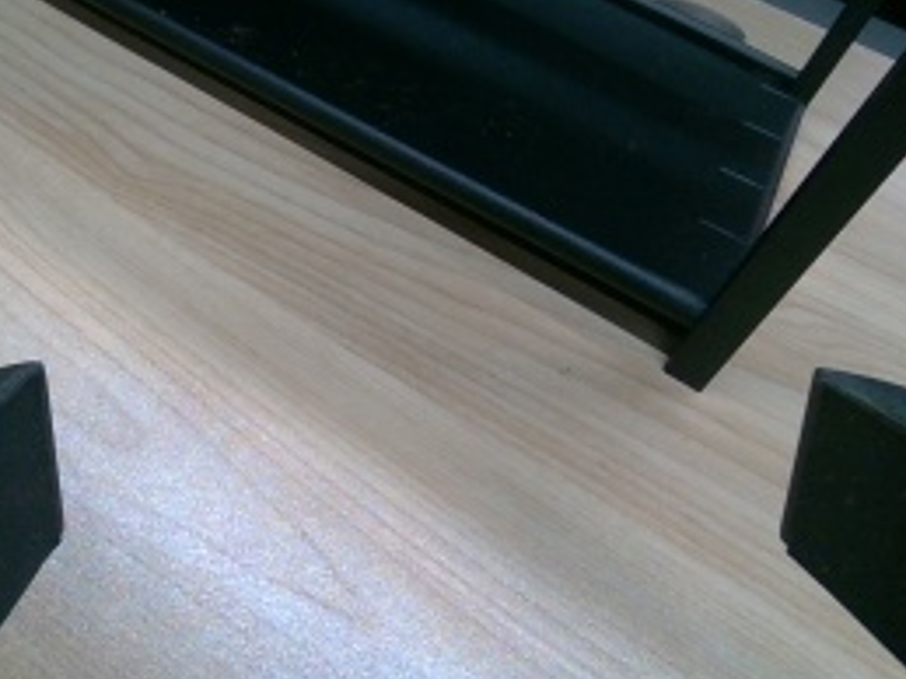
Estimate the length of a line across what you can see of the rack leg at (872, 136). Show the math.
Physical size ≈ 1.5 cm
Endpoints: (853, 120), (900, 161)
Size in the image = √((900 − 853)² + (161 − 120)²) = 62 px
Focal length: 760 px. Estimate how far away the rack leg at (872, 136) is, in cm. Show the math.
Distance = focal length × physical size / size in the image = 760 × 1.5 / 62 = 18.4 cm
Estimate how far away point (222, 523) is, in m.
0.174
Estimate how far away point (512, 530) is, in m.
0.191
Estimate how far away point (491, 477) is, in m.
0.200
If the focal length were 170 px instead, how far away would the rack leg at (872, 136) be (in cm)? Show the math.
Distance = focal length × physical size / size in the image = 170 × 1.5 / 62 = 4.1 cm
